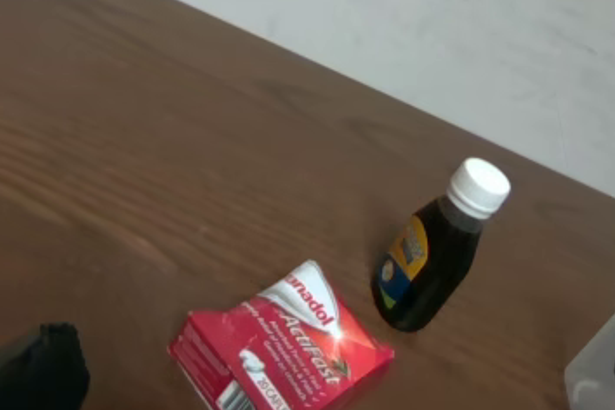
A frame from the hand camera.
Hey, how wide's the bottle located at (424, 266)?
Approximately 4.2 cm
distance from camera to the bottle located at (424, 266)?
Approximately 32.4 cm
